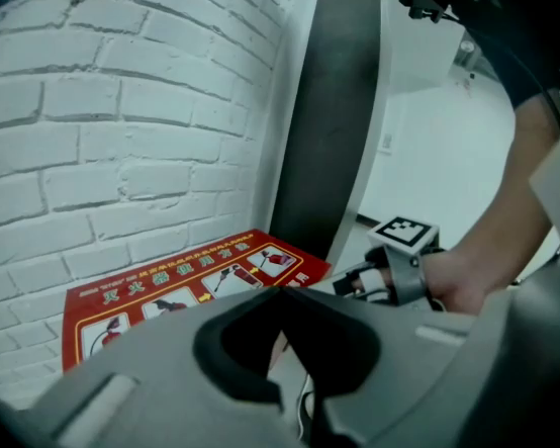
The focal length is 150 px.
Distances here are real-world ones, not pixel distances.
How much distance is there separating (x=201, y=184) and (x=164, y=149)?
100 mm

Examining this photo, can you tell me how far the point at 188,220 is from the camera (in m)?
0.28

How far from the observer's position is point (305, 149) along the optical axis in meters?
0.36

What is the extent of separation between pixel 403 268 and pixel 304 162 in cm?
32.9

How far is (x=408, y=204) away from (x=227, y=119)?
3.27 metres

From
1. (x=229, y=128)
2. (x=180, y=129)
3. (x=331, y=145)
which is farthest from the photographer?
(x=331, y=145)

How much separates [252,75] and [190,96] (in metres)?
0.15

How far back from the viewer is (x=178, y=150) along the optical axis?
21.0cm

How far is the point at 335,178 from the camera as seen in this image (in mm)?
340

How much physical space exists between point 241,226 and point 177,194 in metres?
0.20

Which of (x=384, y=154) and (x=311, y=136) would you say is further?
(x=384, y=154)

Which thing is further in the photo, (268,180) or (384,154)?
(384,154)

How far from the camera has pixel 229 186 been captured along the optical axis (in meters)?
0.34

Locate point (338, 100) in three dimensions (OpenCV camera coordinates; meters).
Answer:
(0.141, -0.286, 0.282)

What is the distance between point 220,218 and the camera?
1.161 ft

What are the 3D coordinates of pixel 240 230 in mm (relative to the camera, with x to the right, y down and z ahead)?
(-114, 18, 426)

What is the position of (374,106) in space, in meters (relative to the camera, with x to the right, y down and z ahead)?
(0.211, -0.251, 0.249)

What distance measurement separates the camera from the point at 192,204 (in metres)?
0.28

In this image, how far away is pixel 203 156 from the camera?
25.4cm

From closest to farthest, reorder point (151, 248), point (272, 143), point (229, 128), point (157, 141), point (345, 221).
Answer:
point (157, 141), point (151, 248), point (229, 128), point (272, 143), point (345, 221)

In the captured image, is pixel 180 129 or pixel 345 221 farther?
pixel 345 221

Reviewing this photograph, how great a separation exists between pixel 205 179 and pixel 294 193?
232 mm

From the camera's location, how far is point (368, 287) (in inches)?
5.53
